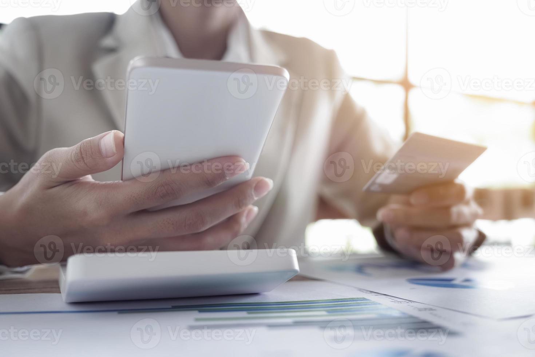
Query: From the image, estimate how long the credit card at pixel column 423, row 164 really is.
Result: 8.2cm
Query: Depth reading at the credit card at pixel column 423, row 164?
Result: 31.8cm
